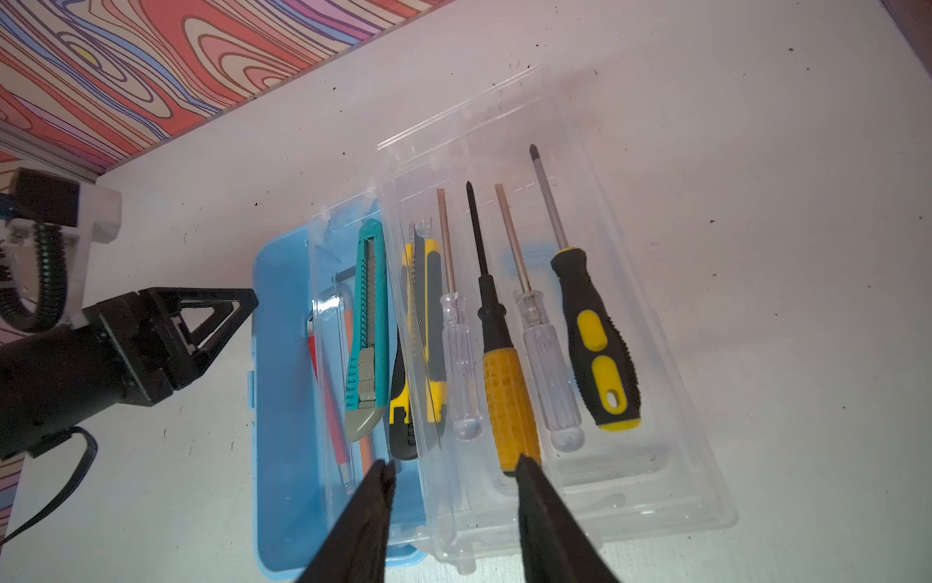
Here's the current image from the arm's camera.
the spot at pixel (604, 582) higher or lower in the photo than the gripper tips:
lower
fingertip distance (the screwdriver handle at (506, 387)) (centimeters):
7.3
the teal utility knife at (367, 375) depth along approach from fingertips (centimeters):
12.1
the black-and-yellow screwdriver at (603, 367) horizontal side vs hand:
right
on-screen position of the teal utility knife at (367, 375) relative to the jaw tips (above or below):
above
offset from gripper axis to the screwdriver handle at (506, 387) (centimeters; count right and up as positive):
3.1, -2.5
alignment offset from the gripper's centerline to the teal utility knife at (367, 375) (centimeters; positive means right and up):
-5.5, -6.7
